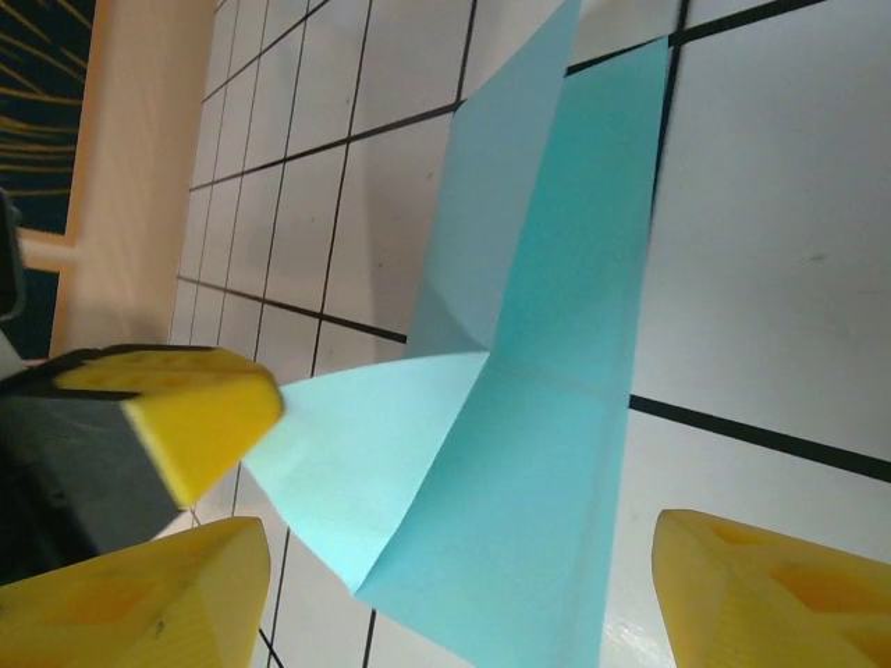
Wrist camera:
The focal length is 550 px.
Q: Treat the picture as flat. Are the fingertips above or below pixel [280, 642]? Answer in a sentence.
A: The fingertips appear above pixel [280, 642] in the picture.
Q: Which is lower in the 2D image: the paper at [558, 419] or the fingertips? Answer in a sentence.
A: In the 2D image, the fingertips appear lower than the paper at [558, 419].
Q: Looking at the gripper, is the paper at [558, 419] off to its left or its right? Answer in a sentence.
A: Horizontally, the paper at [558, 419] is offset from the gripper to the right.
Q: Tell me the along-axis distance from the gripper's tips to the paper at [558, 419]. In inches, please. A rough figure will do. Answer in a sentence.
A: Only counting the approach direction, the paper at [558, 419] is forward of the fingertip plane by 3 inches.
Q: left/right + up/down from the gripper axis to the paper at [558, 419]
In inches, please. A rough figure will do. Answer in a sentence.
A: The sideways and vertical offset from the gripper's axis to the paper at [558, 419] is 1 inch right and 1 inch down.
